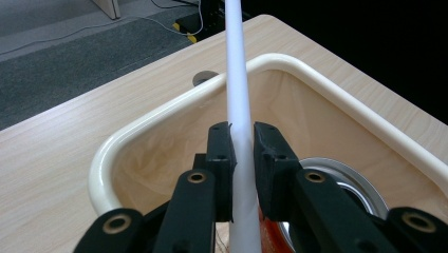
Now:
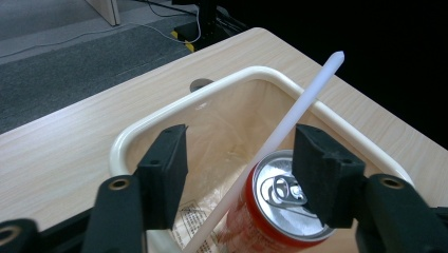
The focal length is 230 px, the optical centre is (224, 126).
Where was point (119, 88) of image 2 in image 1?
[116, 83]
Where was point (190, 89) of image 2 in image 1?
[193, 82]
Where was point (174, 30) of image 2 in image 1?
[176, 21]
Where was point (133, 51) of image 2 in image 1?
[134, 44]
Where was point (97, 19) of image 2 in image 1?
[97, 12]
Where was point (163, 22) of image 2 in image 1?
[164, 14]
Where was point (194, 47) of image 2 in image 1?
[197, 39]
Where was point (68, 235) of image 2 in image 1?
on the gripper
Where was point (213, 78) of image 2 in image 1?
[219, 70]
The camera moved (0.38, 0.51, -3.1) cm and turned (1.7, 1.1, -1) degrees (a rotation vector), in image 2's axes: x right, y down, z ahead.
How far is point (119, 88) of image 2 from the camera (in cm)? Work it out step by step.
Same point in image 1: (116, 83)
Lens distortion: small
With the camera's turn undone = (116, 83) rotated by (-1.7, -1.1, 1) degrees = (112, 88)
Disparity in x = 112 − 119 = -7 px, too small to triangulate
Estimated depth ≈ 35.6 cm
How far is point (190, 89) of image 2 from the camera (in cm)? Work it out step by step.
Same point in image 1: (193, 82)
Lens distortion: small
With the camera's turn undone = (193, 82) rotated by (-1.7, -1.1, 1) degrees = (189, 88)
Disparity in x = 189 − 190 = -1 px, too small to triangulate
Estimated depth ≈ 38.1 cm
